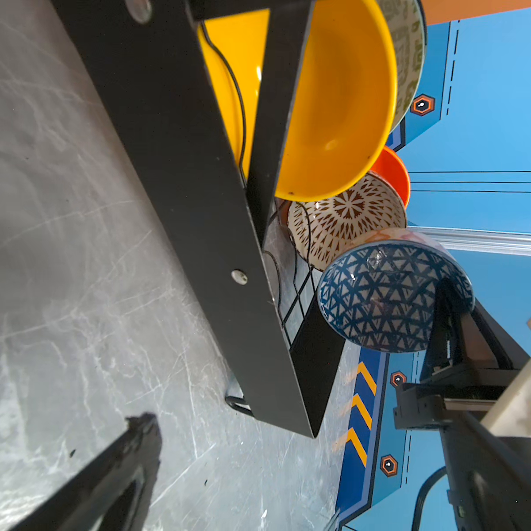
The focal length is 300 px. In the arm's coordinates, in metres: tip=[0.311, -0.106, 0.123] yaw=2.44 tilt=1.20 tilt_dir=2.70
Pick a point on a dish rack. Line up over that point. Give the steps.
Dish rack: pixel (136, 41)
Where the gripper would land: (74, 361)
Offset right in the image ≈ 0.002 m
Offset up in the image ≈ 0.112 m
Image right, in the arm's axes = (cos(yaw), sin(yaw)) = (cos(2.44), sin(2.44)) = (-0.764, 0.645)
Image up, in the arm's axes = (-sin(yaw), cos(yaw)) = (-0.645, -0.764)
Move = offset right × image right + offset up × image up = 0.002 × (-0.764, 0.645) + 0.112 × (-0.645, -0.764) = (-0.074, -0.084) m
Target = tip + move = (0.311, -0.106) + (-0.074, -0.084) = (0.237, -0.190) m
Distance to move = √((-0.074)² + (-0.084)²) = 0.112 m
Lined up already (within 0.02 m)? 0.112 ≥ 0.02, so no
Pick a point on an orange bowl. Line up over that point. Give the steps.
Orange bowl: pixel (390, 168)
Where the gripper would land: (74, 361)
Offset right in the image ≈ 0.271 m
Offset up in the image ≈ 0.089 m
Image right, in the arm's axes = (cos(yaw), sin(yaw)) = (cos(2.44), sin(2.44)) = (-0.764, 0.645)
Image up, in the arm's axes = (-sin(yaw), cos(yaw)) = (-0.645, -0.764)
Move = offset right × image right + offset up × image up = 0.271 × (-0.764, 0.645) + 0.089 × (-0.645, -0.764) = (-0.264, 0.107) m
Target = tip + move = (0.311, -0.106) + (-0.264, 0.107) = (0.047, 0.001) m
Distance to move = √((-0.264)² + 0.107²) = 0.285 m
Lined up already (within 0.02 m)? 0.285 ≥ 0.02, so no
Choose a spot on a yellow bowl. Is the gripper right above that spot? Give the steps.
Yellow bowl: pixel (339, 128)
Where the gripper would land: (74, 361)
Offset right in the image ≈ 0.112 m
Offset up in the image ≈ 0.103 m
Image right, in the arm's axes = (cos(yaw), sin(yaw)) = (cos(2.44), sin(2.44)) = (-0.764, 0.645)
Image up, in the arm's axes = (-sin(yaw), cos(yaw)) = (-0.645, -0.764)
Move = offset right × image right + offset up × image up = 0.112 × (-0.764, 0.645) + 0.103 × (-0.645, -0.764) = (-0.152, -0.006) m
Target = tip + move = (0.311, -0.106) + (-0.152, -0.006) = (0.159, -0.112) m
Distance to move = √((-0.152)² + (-0.006)²) = 0.152 m
Lined up (within 0.02 m)? 0.152 ≥ 0.02, so no
